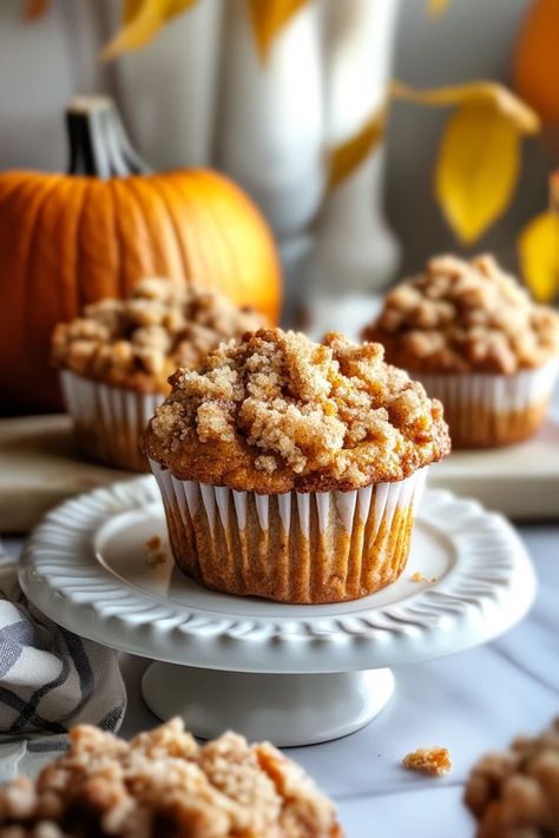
To fit around the pumpkin muffin @ (294, 466), the fingers should spread 3.1 in.
The real-world length of the white cake stand @ (264, 635) comes to approximately 5.1 in.
Measured end to end, the golden brown muffin crust @ (295, 416) is approximately 3.1 in.
A string stretched from the white paper liner @ (294, 514) to the pumpkin muffin @ (294, 466) would measure 0.8 in.
